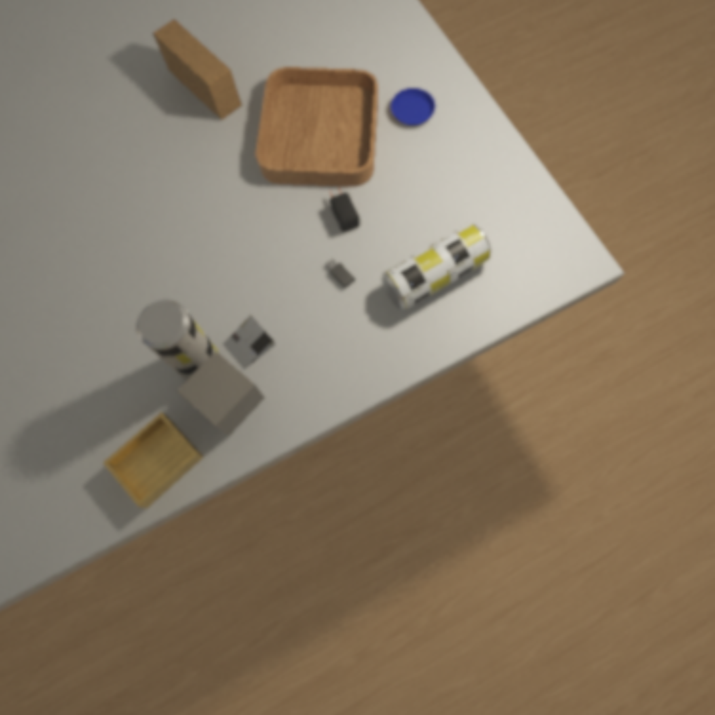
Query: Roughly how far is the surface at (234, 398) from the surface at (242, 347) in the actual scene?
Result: 4 inches
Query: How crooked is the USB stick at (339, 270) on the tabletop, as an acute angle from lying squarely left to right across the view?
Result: 49°
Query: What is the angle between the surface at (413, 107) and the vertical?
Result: 89°
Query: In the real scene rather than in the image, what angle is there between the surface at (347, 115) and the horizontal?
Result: 0°
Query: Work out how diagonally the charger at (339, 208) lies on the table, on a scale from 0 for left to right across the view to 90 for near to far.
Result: 68°
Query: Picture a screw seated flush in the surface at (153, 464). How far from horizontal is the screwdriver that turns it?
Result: 90°
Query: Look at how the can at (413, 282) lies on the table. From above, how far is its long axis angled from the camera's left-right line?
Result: 31°
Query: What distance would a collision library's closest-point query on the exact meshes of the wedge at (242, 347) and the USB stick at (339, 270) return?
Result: 4 inches
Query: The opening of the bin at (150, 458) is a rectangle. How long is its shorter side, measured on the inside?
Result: 2 inches
